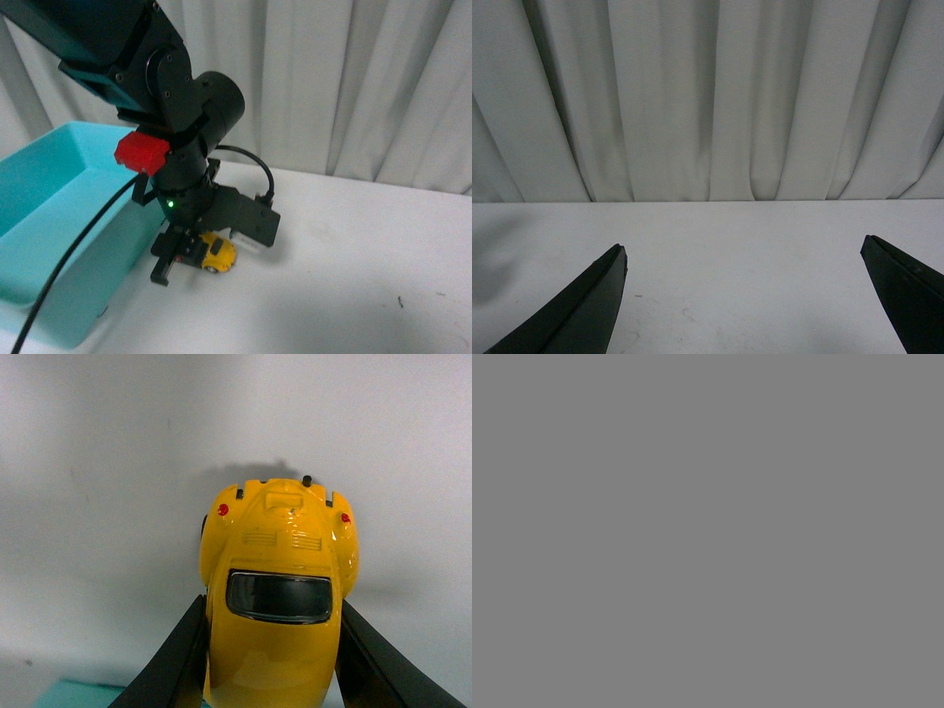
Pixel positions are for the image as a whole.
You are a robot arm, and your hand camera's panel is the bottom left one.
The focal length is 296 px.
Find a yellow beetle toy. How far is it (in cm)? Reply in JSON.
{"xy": [279, 597], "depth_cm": 7.4}
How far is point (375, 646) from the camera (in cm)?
7.2
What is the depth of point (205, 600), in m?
0.088
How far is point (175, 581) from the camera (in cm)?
13.4
